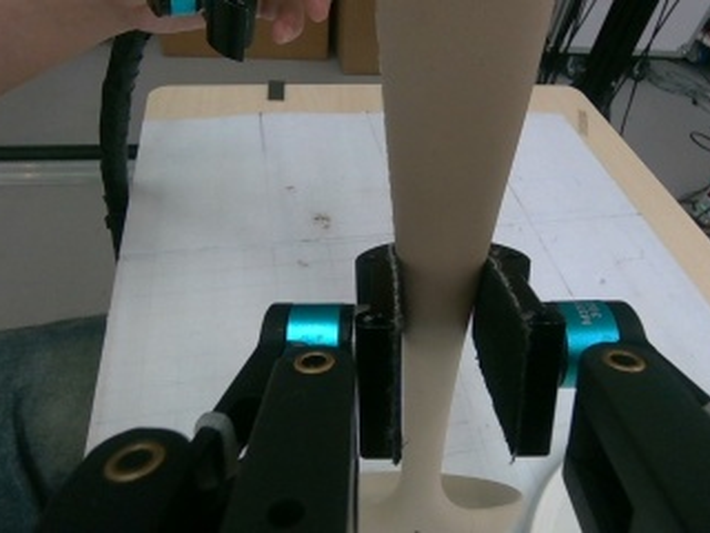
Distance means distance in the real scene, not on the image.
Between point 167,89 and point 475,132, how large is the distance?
2.015 feet

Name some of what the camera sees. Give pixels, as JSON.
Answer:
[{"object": "handle", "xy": [451, 223]}]

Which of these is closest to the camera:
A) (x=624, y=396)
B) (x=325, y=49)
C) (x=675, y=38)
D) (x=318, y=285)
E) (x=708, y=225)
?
(x=624, y=396)

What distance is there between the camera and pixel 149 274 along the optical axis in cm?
39.5

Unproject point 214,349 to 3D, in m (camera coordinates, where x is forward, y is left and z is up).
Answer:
(0.355, 0.101, -0.060)

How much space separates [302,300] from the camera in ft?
1.279

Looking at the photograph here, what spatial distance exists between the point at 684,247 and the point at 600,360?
0.524 meters

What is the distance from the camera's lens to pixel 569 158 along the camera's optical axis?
560 mm

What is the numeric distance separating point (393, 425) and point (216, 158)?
1.537ft

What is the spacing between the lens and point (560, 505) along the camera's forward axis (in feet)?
0.943

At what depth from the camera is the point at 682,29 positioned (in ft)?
7.854

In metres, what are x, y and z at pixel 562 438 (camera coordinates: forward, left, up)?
(0.326, -0.145, -0.120)

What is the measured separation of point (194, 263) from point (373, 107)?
0.322 metres

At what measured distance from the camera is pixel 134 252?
410mm

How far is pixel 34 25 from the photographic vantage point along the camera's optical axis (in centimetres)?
26.2

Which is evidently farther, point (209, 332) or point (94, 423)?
point (209, 332)

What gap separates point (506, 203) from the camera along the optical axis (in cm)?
49.2

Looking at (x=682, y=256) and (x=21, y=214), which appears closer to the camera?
(x=682, y=256)
